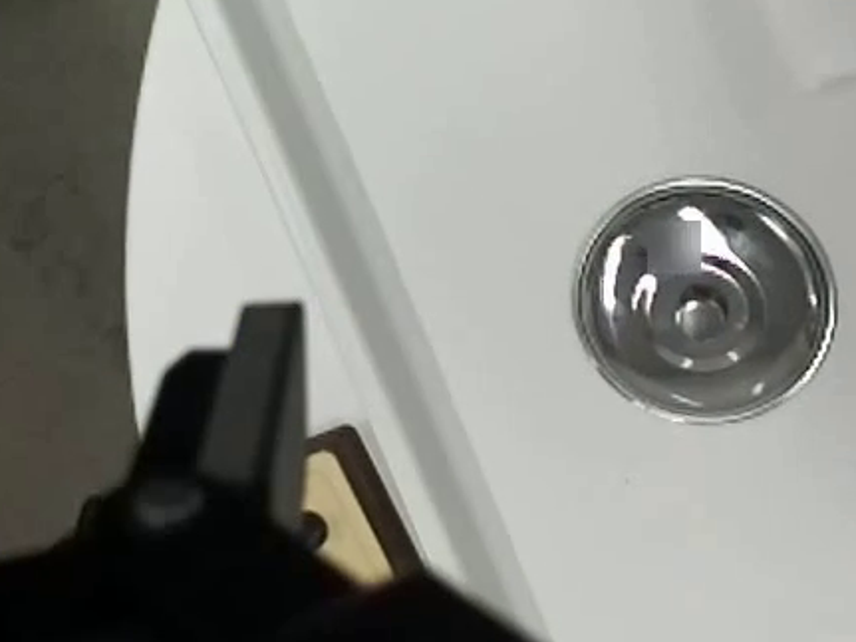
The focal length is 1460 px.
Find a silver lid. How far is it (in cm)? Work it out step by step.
Position in the image: (706, 287)
Endpoints: (574, 301), (831, 301)
Apparent size = 831 - 574 = 257 px
Physical size: about 9.3 cm
Distance from the camera = focal length * physical size / apparent size = 1460 * 9.3 / 257 = 52.8 cm
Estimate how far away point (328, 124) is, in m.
0.56
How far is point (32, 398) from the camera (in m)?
1.49
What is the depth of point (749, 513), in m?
0.56
